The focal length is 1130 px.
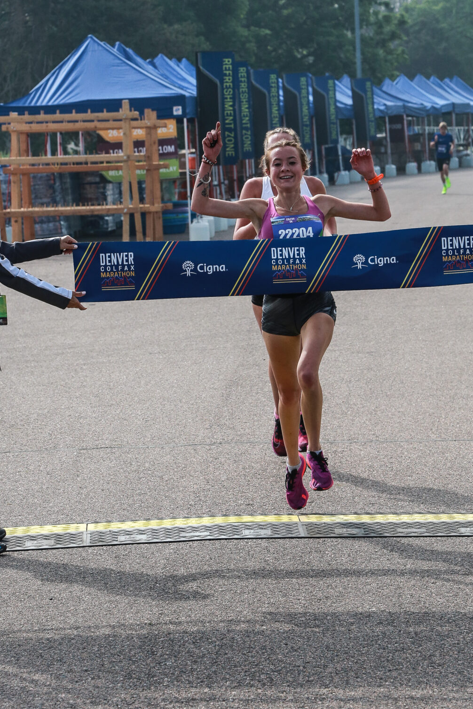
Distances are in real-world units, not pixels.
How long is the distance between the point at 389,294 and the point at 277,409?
857 centimetres

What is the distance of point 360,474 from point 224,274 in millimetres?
1502

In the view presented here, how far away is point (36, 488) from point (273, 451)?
1.49 m

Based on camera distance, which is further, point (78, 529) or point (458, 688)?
point (78, 529)

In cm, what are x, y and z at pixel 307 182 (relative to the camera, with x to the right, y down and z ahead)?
(46, -110, 719)

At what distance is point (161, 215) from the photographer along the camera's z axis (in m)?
21.6

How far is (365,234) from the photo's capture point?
6195 mm

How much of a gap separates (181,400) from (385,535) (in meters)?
3.50

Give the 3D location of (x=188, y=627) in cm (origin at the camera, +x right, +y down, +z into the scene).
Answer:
(-19, 110, 461)

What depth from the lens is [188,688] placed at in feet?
13.3

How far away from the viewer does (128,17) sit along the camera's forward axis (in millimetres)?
52723

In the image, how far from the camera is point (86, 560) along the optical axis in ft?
18.0

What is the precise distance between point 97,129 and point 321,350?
1548 cm

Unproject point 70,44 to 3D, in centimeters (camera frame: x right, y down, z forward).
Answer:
(-786, -1471, 5311)

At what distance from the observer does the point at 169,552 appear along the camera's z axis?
18.1 ft

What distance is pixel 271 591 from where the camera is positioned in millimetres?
4949

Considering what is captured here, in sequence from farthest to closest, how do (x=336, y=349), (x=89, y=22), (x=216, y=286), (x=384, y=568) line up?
(x=89, y=22) > (x=336, y=349) > (x=216, y=286) > (x=384, y=568)

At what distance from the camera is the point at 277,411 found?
6.98 meters

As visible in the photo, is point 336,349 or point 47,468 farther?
point 336,349

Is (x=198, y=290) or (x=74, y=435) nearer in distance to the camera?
(x=198, y=290)

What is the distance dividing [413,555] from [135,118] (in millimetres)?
15963

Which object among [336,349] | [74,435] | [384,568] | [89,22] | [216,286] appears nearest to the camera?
[384,568]

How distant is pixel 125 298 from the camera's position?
6.16 meters
